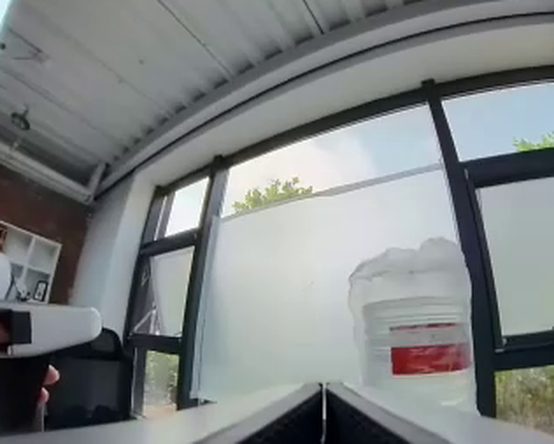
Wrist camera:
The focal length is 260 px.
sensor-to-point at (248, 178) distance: 2.0 meters
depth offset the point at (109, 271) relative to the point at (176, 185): -0.5 meters
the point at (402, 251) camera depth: 0.5 meters
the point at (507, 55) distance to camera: 1.0 meters
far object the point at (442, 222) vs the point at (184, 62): the point at (184, 62)
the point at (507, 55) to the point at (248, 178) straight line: 1.9 meters
